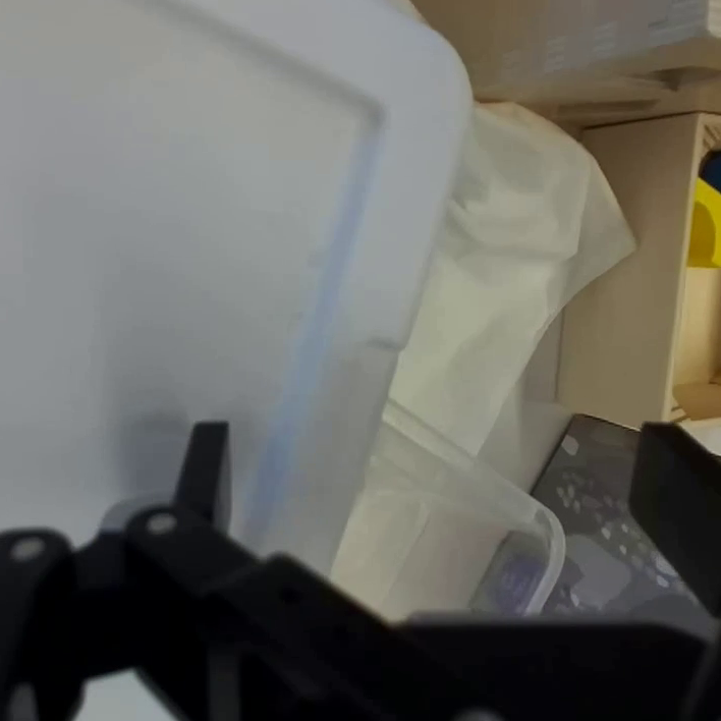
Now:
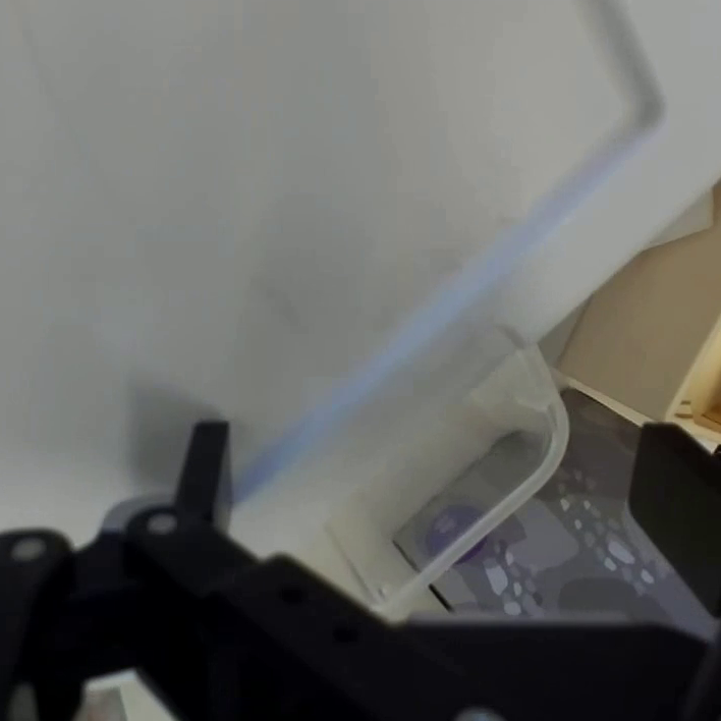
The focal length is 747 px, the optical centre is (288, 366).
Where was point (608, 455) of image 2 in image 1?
[619, 468]
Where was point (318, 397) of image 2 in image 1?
hidden
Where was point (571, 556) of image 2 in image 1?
[627, 583]
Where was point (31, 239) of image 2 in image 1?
hidden
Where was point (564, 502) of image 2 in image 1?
[605, 531]
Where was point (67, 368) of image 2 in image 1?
hidden
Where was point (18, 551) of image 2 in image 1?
on the gripper
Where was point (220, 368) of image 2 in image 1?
hidden
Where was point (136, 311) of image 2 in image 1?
hidden
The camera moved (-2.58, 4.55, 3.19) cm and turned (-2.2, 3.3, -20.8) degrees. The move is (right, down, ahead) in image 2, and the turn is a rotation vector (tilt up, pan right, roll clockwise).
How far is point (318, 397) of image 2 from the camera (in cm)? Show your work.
Match in image 1: hidden, so can't triangulate
Depth ≈ 16.2 cm
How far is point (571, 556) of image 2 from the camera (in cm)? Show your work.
Match in image 1: (627, 583)
Lens distortion: small
Corrected for the turn = (627, 583) rotated by (2.2, -3.3, 20.8) degrees = (484, 643)
Disparity in x = 484 − 571 = -87 px
Pixels from centre = 484 − 288 = 196 px
Depth = (focal length × move right − pixels from centre × move ahead) ÷ disparity = (747 × (-2.58) − 196 × 3.19) ÷ (-87) = (-1927.26 − 625.24) ÷ (-87) = -2552.5 ÷ (-87) = 29.3 cm
